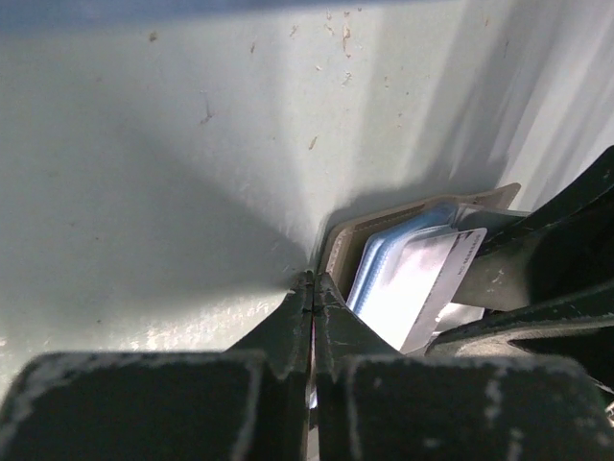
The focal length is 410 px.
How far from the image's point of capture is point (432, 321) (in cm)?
21.3

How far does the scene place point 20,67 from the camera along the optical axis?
0.210 feet

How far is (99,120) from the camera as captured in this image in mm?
76

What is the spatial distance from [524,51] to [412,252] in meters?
0.11

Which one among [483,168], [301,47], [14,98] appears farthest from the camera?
[483,168]

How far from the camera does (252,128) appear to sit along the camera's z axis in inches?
3.94

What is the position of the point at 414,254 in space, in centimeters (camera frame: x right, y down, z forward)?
(4.4, 1.0, 16.7)

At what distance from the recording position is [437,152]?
0.564ft

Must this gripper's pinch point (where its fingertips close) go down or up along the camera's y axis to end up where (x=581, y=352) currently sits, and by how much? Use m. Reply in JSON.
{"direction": "down", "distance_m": 0.034}

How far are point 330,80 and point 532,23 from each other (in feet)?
0.40

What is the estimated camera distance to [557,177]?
0.35 metres

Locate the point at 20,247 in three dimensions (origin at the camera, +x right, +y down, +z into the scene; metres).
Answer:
(-0.053, 0.003, 0.077)

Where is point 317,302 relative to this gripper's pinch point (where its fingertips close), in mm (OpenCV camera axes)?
(0, 1, -34)

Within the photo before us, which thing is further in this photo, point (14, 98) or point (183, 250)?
point (183, 250)

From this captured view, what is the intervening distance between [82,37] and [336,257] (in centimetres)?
10.4

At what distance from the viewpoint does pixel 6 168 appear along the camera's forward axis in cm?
6.9

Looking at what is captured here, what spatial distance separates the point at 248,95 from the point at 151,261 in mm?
45

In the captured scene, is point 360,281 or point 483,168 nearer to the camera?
point 360,281

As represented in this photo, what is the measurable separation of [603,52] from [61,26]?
0.32 meters

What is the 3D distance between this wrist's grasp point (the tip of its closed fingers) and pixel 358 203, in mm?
33

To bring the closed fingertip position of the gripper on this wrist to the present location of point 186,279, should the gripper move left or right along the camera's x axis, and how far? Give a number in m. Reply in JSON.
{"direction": "left", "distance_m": 0.035}

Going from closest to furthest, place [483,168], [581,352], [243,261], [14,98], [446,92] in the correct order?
[14,98] → [243,261] → [446,92] → [581,352] → [483,168]

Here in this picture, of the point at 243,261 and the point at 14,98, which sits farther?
the point at 243,261

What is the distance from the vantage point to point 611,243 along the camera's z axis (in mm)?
190

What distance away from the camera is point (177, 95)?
0.08 m

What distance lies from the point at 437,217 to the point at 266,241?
0.278 ft

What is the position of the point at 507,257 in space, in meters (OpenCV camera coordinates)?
(0.101, 0.014, 0.203)
